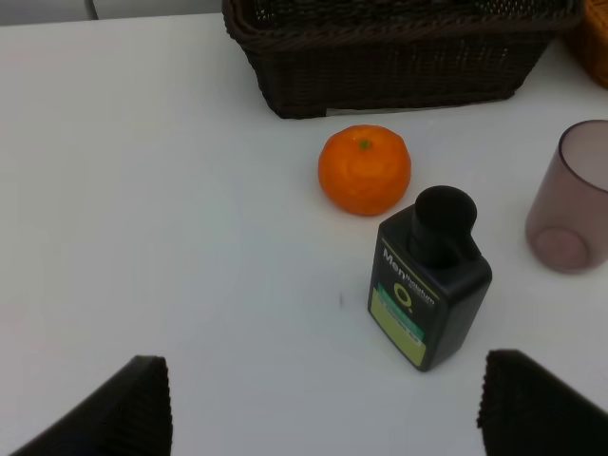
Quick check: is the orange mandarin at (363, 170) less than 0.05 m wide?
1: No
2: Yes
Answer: 1
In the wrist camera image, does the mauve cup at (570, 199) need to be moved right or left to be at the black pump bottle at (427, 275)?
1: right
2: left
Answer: 2
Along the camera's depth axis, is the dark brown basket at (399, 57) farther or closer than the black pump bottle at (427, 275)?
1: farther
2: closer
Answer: 1
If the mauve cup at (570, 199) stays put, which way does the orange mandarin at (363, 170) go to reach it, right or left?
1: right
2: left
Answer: 1
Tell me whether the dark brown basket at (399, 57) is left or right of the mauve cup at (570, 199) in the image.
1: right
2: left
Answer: 2
